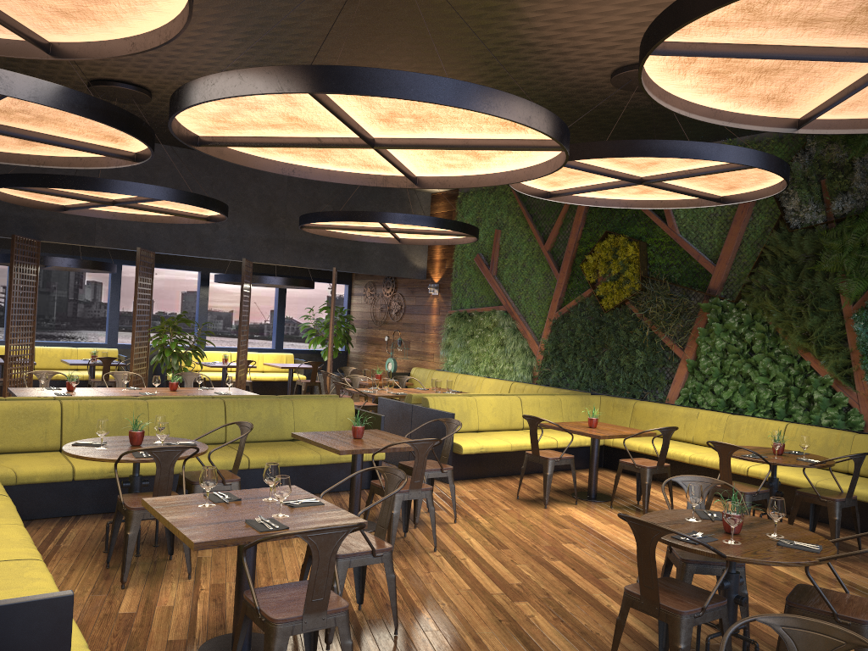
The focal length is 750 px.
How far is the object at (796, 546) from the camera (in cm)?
393.7
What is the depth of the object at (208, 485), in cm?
401.9
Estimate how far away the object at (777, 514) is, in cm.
410.9
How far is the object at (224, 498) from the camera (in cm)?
418.9
